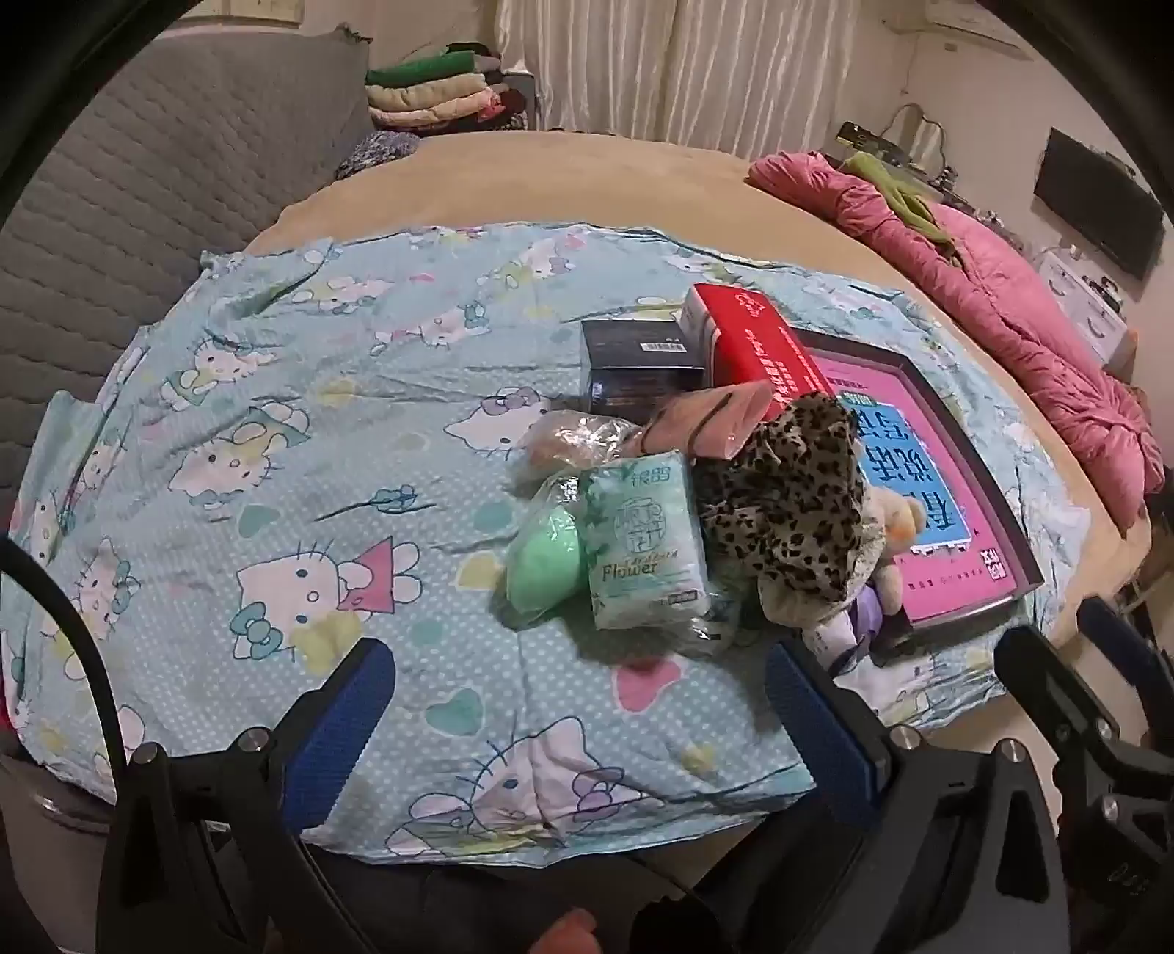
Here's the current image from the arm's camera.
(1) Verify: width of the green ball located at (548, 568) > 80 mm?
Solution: No
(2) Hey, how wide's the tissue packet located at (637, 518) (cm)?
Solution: 5
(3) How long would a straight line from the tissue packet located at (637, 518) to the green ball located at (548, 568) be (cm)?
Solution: 5
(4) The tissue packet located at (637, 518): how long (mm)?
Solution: 77
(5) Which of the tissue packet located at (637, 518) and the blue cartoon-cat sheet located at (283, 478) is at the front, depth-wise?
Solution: tissue packet
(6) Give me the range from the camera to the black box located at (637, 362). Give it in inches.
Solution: 11
